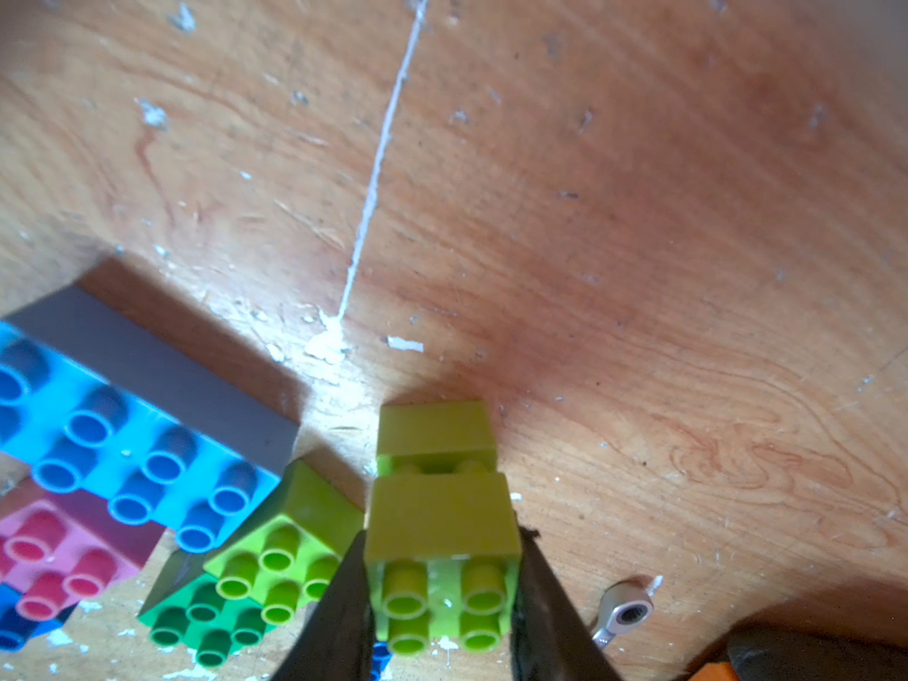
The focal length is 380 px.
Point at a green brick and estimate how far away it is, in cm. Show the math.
Pixel: (441, 545)
Edge pixels: (366, 566), (520, 559)
Span in the image = √((520 − 366)² + (566 − 559)²) = 154 px
Real span ≈ 3.2 cm
Distance = focal length × real span ÷ span in the image = 380 × 3.2 ÷ 154 = 7.9 cm
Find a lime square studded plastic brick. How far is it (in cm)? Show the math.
Pixel: (430, 436)
Edge pixels: (377, 441), (493, 435)
Span in the image = √((493 − 377)² + (441 − 435)²) = 116 px
Real span ≈ 3.1 cm
Distance = focal length × real span ÷ span in the image = 380 × 3.1 ÷ 116 = 10.2 cm
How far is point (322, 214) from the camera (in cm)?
9.0
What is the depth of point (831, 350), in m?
0.12
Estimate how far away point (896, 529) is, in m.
0.16
